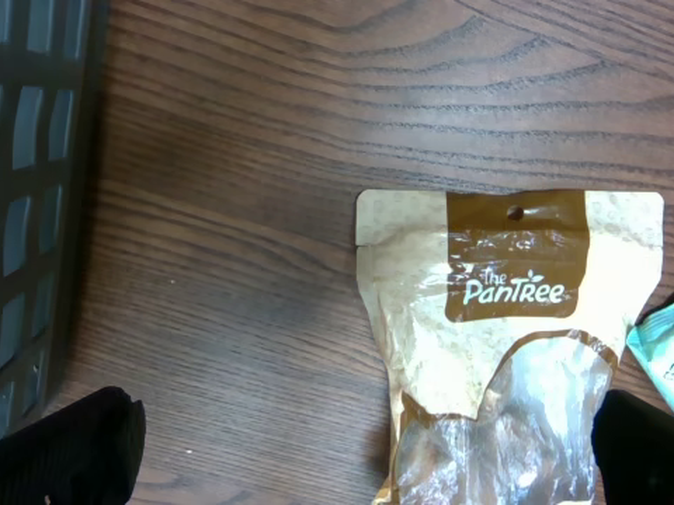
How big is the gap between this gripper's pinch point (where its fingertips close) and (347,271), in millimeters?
143

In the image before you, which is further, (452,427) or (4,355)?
(452,427)

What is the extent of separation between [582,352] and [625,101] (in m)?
0.126

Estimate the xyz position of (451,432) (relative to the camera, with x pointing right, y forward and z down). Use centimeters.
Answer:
(5.6, 22.1, 8.9)

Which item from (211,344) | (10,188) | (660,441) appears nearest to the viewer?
(660,441)

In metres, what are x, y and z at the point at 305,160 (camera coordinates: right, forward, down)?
(-0.015, 0.221, -0.044)

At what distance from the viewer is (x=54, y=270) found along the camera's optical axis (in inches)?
7.75

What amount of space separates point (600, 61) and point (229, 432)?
0.273 metres

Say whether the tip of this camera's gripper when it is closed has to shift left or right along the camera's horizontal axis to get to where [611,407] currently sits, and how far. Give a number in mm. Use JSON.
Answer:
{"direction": "right", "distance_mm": 51}

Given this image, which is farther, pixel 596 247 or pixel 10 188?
pixel 596 247

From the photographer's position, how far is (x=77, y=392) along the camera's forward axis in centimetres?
25.8

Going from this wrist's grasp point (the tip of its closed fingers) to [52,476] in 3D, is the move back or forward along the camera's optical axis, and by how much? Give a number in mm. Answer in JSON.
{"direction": "back", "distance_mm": 23}

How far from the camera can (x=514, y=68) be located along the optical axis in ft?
0.683

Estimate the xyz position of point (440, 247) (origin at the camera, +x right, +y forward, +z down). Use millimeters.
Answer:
(48, 210, -2)

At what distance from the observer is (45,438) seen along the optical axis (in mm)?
71

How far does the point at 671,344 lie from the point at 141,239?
0.902ft

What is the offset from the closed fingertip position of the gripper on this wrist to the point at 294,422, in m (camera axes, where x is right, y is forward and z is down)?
(-0.027, 0.166, 0.064)

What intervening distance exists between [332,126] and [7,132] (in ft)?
0.415

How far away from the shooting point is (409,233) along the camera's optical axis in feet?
0.708

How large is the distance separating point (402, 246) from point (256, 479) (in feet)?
0.554

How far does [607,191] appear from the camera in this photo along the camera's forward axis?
0.729 feet

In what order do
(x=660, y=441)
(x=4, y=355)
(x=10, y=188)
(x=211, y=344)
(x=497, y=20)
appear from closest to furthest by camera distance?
(x=660, y=441) → (x=10, y=188) → (x=4, y=355) → (x=497, y=20) → (x=211, y=344)

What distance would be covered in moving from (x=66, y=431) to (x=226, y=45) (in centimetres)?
18.1

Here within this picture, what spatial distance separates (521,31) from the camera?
20.4 centimetres

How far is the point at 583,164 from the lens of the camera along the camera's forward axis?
8.63 inches

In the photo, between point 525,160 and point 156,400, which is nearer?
point 525,160

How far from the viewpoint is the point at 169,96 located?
0.214 metres
